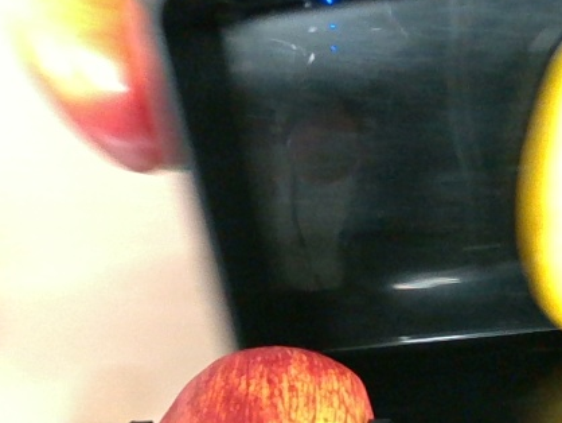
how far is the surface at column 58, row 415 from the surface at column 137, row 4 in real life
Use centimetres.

30.6 centimetres.

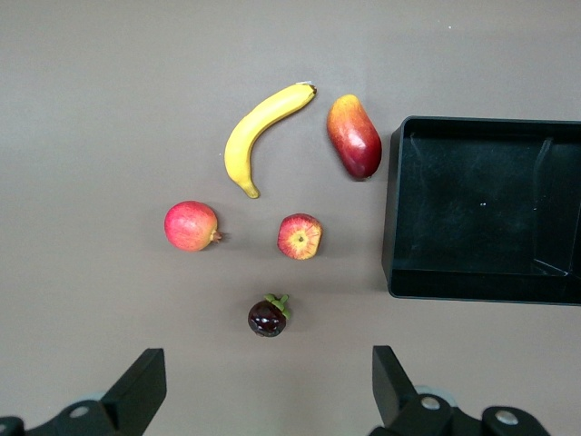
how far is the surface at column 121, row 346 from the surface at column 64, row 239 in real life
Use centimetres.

21.2 centimetres.

